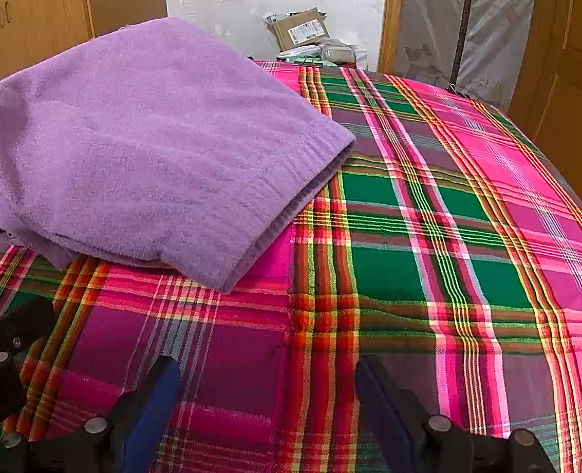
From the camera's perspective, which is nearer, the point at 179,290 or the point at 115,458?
the point at 115,458

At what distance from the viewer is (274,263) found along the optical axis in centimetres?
15.9

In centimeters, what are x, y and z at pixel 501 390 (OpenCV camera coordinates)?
(10.1, 6.7, 11.1)

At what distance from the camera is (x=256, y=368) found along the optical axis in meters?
0.118

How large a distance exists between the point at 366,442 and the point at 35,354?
0.519ft

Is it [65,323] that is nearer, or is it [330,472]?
[330,472]

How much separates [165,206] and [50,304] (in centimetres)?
7.6

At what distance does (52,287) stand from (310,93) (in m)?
0.340

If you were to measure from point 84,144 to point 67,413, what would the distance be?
13.6cm

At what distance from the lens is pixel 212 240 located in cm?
14.4

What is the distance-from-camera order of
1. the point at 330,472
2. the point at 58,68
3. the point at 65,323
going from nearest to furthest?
the point at 330,472 → the point at 65,323 → the point at 58,68

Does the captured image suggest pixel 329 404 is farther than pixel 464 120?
No

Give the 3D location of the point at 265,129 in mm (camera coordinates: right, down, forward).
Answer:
(-15, -68, 193)

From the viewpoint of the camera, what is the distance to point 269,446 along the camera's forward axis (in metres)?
0.095

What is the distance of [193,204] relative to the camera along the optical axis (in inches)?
5.90

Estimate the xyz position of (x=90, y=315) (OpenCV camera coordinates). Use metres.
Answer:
(-0.099, 0.036, 0.130)

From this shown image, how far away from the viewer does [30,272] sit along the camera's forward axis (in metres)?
0.147

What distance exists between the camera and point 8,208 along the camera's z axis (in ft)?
0.387

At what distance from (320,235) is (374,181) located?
0.246 feet

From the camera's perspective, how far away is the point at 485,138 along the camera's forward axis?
326 millimetres

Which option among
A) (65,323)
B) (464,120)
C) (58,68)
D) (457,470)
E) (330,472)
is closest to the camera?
(457,470)

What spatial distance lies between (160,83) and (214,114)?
4.8cm

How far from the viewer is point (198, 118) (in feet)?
0.616
